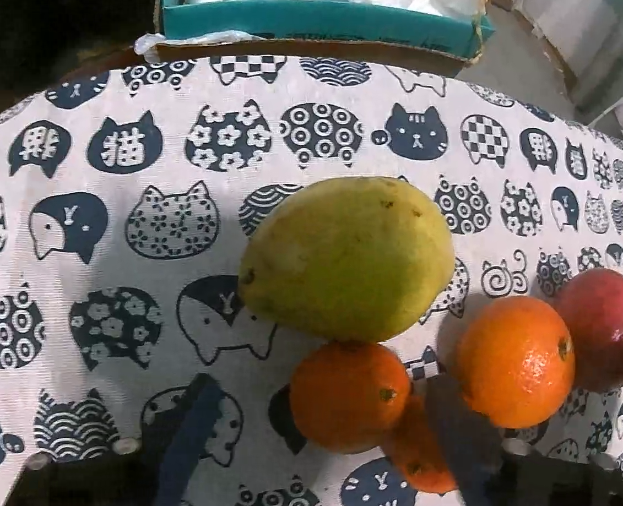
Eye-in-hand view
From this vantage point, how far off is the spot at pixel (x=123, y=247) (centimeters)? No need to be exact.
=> I'd estimate 13 cm.
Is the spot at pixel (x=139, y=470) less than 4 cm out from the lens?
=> no
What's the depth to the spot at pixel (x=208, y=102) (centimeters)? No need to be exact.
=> 15 cm.
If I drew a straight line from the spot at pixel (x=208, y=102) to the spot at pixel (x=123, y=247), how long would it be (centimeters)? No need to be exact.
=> Close to 8 cm.
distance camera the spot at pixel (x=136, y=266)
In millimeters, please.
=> Around 127 mm.
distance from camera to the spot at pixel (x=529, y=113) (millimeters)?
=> 193 mm, roughly.
